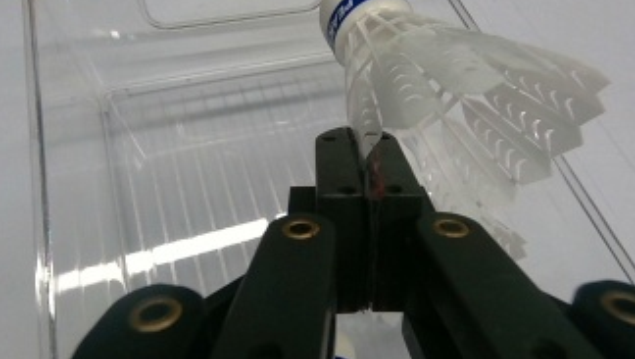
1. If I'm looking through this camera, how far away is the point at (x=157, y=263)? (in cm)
19 centimetres
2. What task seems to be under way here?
Moving a shuttlecock with a gripper
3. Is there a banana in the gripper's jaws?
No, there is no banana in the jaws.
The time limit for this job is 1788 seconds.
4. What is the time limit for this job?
The time limit is 1788 seconds.
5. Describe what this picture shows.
A black gripper holds a white shuttlecock by its skirt above a clear plastic tray on a pale surface.
